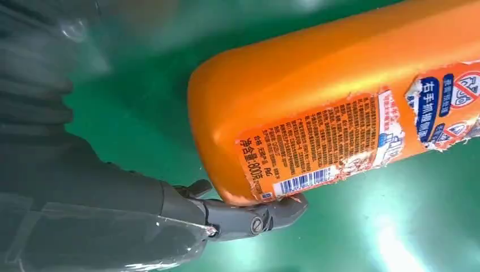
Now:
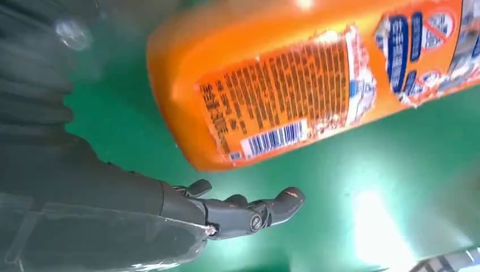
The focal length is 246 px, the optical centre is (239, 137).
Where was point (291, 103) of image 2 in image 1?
[323, 154]
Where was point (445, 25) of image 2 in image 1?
[475, 86]
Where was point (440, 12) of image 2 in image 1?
[472, 75]
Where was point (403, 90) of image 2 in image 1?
[430, 140]
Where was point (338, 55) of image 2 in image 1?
[370, 113]
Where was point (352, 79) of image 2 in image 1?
[382, 132]
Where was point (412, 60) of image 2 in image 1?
[441, 115]
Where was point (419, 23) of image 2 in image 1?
[450, 84]
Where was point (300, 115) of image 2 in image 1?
[330, 163]
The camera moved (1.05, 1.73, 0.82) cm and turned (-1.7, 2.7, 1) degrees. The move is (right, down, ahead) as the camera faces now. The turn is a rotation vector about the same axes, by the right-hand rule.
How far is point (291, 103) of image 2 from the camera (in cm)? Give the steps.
Same point in image 1: (323, 154)
Lens distortion: small
With the camera's turn undone = (323, 154) rotated by (1.7, -2.7, -1) degrees = (310, 145)
Disparity in y = 145 - 103 = 42 px
Pixels from centre = 145 - 137 = 8 px
Depth = (focal length * move down - pixels from centre * move ahead) / disparity = (246 * 1.73 - 8 * 0.82) / 42 = (425.58 - 6.56) / 42 = 419.02 / 42 = 10.0 cm
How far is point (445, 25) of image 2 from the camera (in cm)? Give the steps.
Same point in image 1: (475, 86)
Lens distortion: small
With the camera's turn undone = (475, 86) rotated by (1.7, -2.7, -1) degrees = (454, 77)
Disparity in y = 77 - 25 = 52 px
Pixels from centre = 77 - 137 = -60 px
Depth = (focal length * move down - pixels from centre * move ahead) / disparity = (246 * 1.73 - (-60) * 0.82) / 52 = (425.58 - (-49.2)) / 52 = 474.78 / 52 = 9.1 cm
